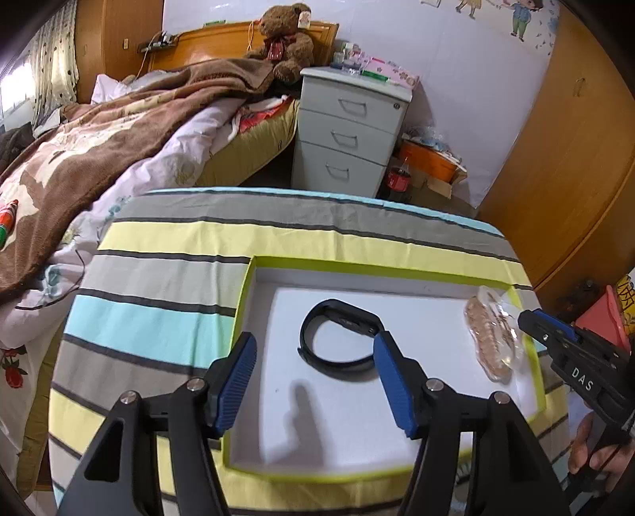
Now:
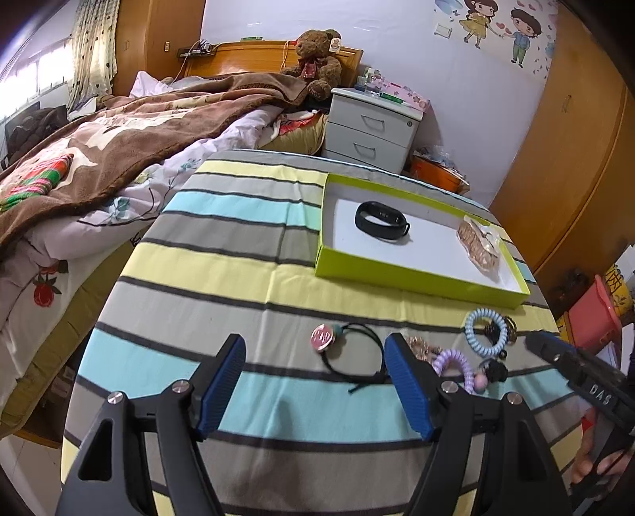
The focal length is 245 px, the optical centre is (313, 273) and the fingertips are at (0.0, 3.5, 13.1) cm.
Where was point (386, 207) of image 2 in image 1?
[353, 310]
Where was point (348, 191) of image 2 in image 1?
[294, 275]
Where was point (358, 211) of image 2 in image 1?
[308, 321]
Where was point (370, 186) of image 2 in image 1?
[330, 266]
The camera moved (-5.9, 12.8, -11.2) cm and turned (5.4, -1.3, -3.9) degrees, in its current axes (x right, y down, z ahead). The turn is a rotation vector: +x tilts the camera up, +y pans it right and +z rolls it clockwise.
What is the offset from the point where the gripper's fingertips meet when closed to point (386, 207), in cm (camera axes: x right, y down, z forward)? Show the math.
In image 1: (353, 310)
Lens distortion: small
Without the rotation = (353, 310) rotated by (-5.4, 1.3, 3.9) degrees = (356, 337)
Disparity in y = 337 - 207 = 130 px
Pixels from centre = 337 - 273 = 64 px
Depth = (focal length × move down - pixels from centre × move ahead) / disparity = (245 × 12.8 - 64 × (-11.2)) / 130 = (3136 - (-716.8)) / 130 = 3852.8 / 130 = 29.6 cm
Right of the camera ≈ 9.3 cm
Down from the camera ≈ -8.4 cm
From the fingertips = (right, down, depth) - fingertips = (9.3, -8.4, 29.6) - (0.0, 3.5, 13.1) = (9.3, -11.9, 16.5) cm
Is that point where the fingertips would close? no
